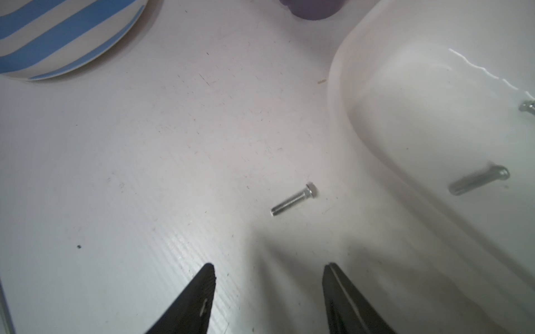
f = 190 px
Is there a blue-striped plate in this image? (yes/no)
Yes
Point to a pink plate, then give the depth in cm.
Not in the image
